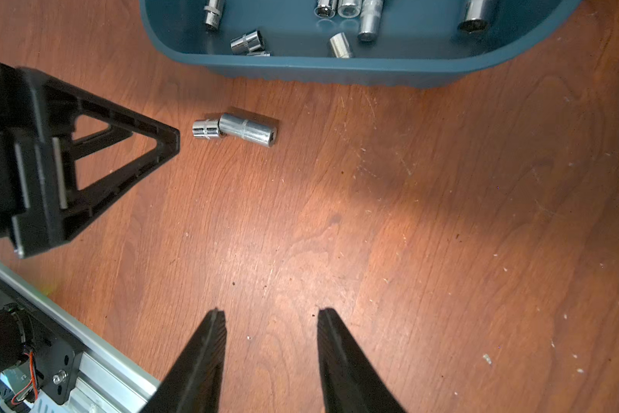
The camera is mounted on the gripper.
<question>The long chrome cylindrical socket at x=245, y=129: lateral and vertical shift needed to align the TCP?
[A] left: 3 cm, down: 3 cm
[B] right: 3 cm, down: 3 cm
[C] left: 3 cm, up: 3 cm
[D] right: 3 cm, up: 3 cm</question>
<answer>[C] left: 3 cm, up: 3 cm</answer>
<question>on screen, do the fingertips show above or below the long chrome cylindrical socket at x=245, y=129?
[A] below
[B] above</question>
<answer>[A] below</answer>
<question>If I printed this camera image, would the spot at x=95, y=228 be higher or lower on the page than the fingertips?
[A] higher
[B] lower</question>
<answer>[A] higher</answer>
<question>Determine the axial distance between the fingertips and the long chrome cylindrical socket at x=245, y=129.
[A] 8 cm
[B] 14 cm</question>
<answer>[B] 14 cm</answer>
